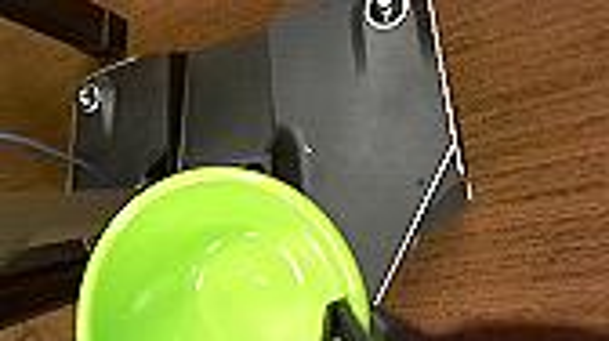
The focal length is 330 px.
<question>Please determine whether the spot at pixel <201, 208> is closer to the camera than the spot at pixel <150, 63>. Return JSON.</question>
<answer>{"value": true}</answer>
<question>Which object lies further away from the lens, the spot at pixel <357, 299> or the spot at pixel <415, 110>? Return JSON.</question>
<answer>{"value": "spot at pixel <415, 110>"}</answer>
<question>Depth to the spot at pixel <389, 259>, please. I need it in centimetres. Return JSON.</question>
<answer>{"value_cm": 38.4}</answer>
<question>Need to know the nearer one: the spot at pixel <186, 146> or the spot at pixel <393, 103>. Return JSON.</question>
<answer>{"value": "spot at pixel <393, 103>"}</answer>
